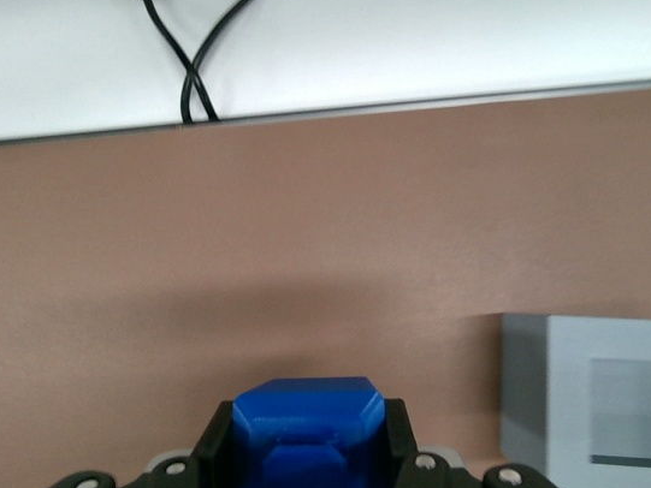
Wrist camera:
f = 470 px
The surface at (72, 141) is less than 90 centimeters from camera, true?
Yes.
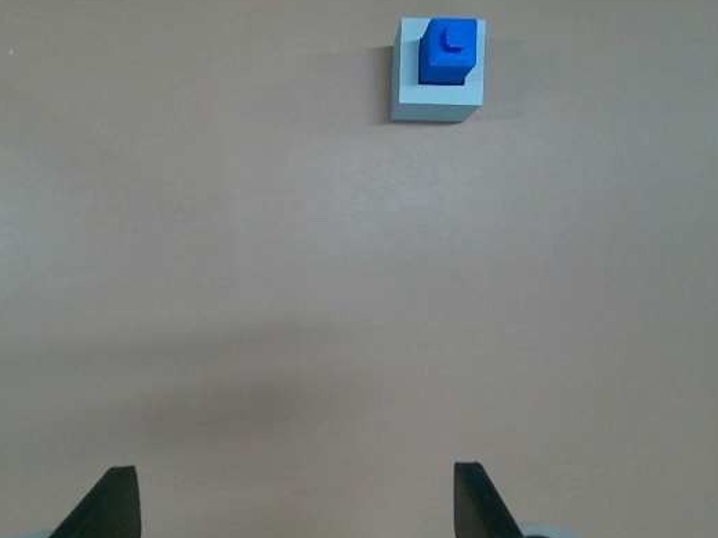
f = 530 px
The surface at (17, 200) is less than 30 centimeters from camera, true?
No.
